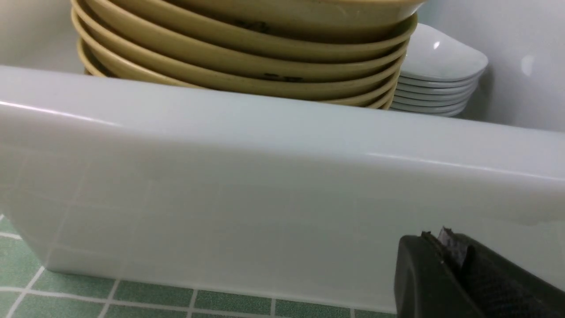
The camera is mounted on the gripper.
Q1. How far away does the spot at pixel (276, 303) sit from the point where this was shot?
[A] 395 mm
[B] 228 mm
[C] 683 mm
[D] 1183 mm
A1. B

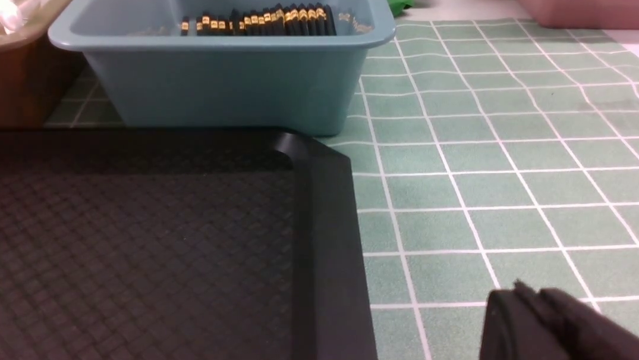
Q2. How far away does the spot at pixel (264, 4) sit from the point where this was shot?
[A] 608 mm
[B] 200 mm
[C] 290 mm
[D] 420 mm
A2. A

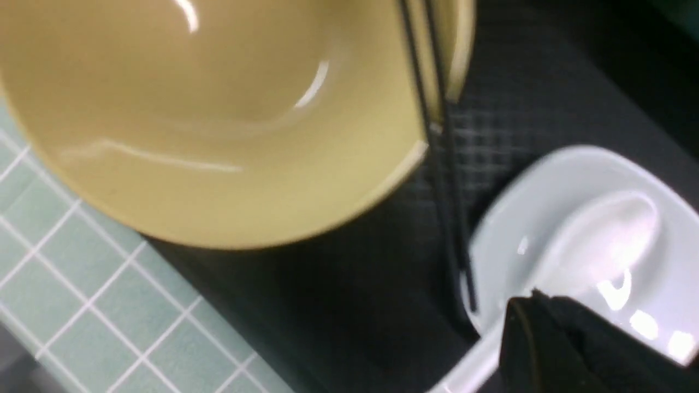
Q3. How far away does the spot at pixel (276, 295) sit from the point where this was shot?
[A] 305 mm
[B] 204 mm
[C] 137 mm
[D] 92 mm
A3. A

